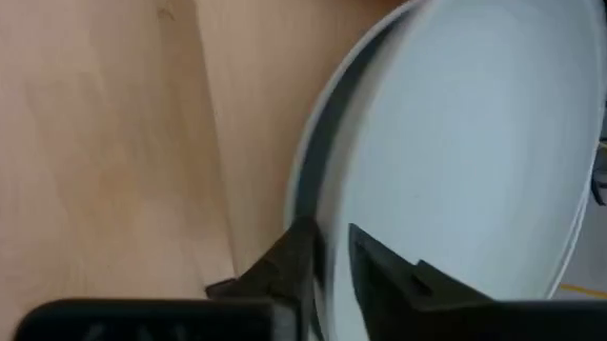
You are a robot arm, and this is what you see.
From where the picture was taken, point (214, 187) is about 28 cm away.
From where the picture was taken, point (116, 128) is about 24 cm away.
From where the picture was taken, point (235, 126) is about 13 cm away.
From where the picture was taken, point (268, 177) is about 14 cm away.
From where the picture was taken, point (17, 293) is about 23 cm away.
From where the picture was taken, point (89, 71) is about 23 cm away.
